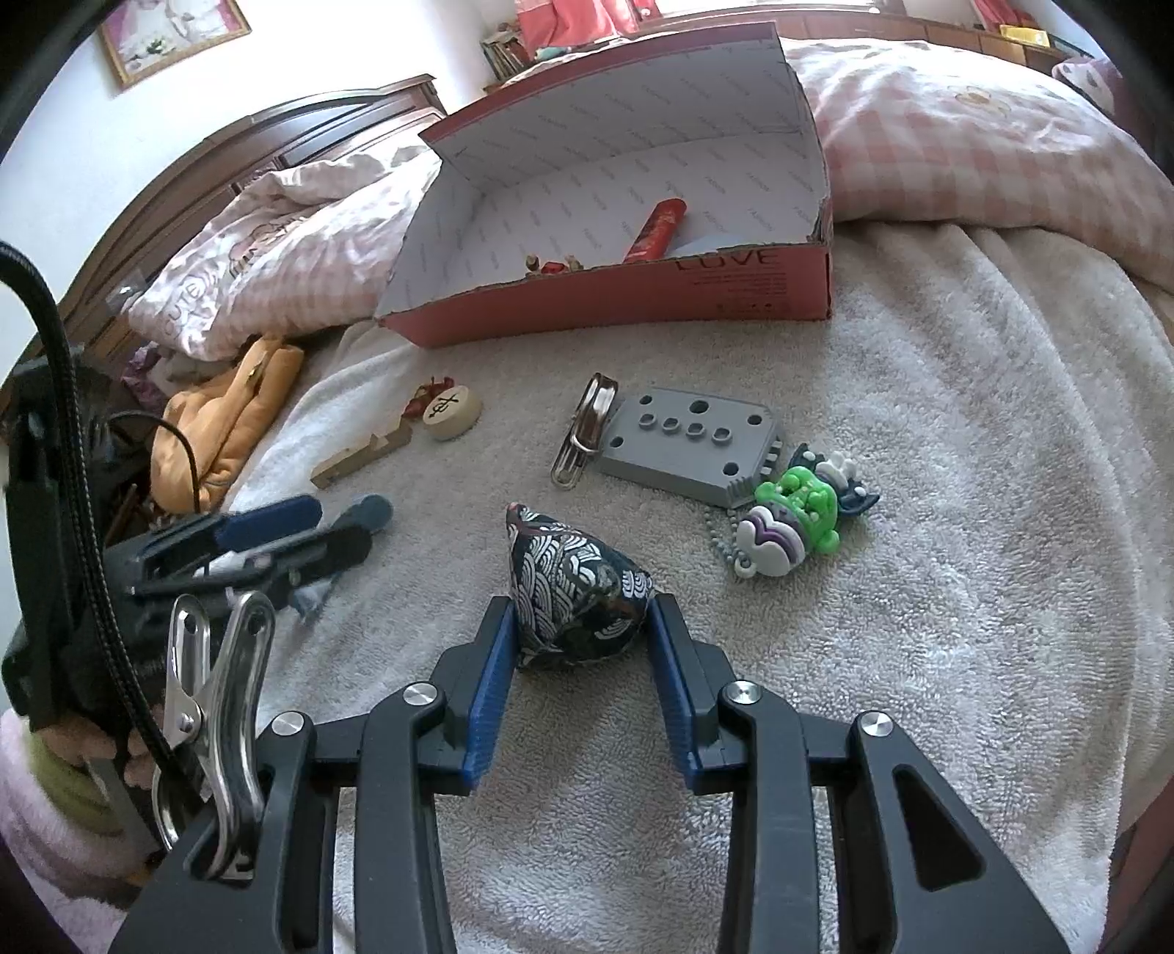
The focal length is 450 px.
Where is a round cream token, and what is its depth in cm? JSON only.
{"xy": [454, 412], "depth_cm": 21.5}
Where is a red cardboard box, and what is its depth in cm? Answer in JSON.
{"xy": [560, 164], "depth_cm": 28.8}
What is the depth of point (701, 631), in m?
0.121
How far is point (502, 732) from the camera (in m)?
0.122
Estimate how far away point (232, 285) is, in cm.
52.1
